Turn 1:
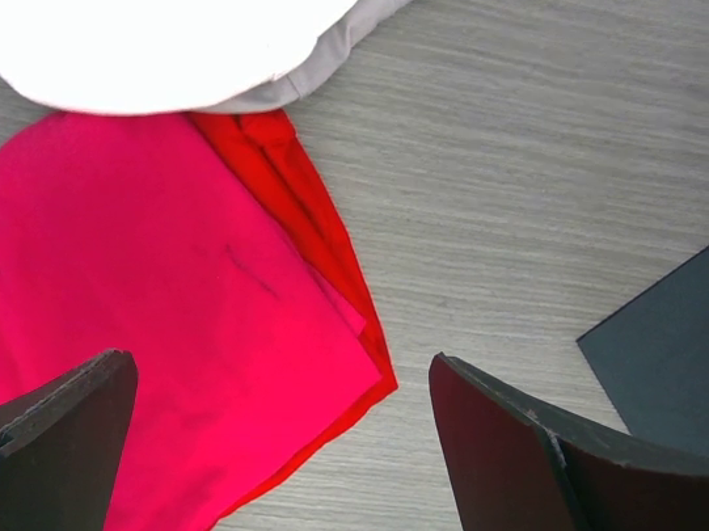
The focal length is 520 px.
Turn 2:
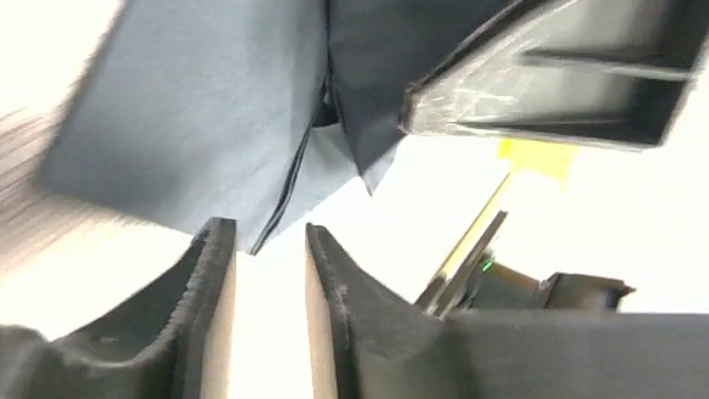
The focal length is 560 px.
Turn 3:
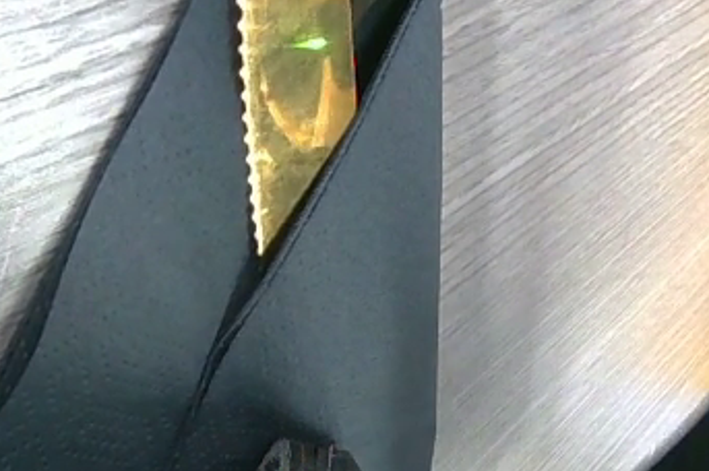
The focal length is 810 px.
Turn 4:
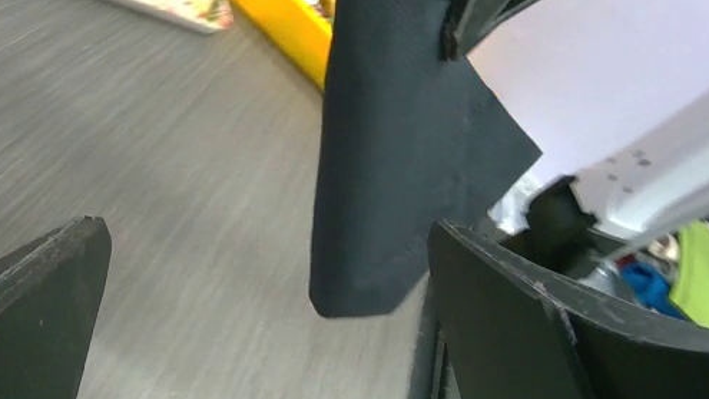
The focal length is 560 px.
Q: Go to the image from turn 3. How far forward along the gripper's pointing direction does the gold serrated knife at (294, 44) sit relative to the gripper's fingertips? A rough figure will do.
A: 3 centimetres
